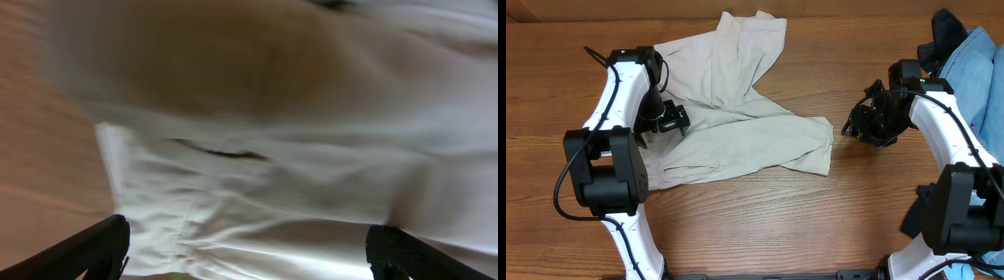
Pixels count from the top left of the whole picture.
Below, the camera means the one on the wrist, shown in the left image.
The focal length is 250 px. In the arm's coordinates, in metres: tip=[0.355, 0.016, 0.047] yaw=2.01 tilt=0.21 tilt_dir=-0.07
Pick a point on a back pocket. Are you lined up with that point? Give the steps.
Back pocket: pixel (226, 152)
Spot straight below the gripper: (258, 147)
Gap right in the picture ≈ -0.018 m
Gap up in the picture ≈ -0.006 m
Picture right, in the arm's axes = (cos(yaw), sin(yaw)) = (cos(2.01), sin(2.01)) = (-0.425, 0.905)
Picture up, in the arm's axes = (-sin(yaw), cos(yaw)) = (-0.905, -0.425)
Move = gap right × picture right + gap up × picture up = -0.018 × (-0.425, 0.905) + (-0.006) × (-0.905, -0.425) = (0.013, -0.014) m
Target = tip + move = (0.355, 0.016) + (0.013, -0.014) = (0.368, 0.002) m
Distance to move = √(0.013² + (-0.014)²) = 0.019 m
Lined up (within 0.02 m)? 0.019 < 0.02, so yes
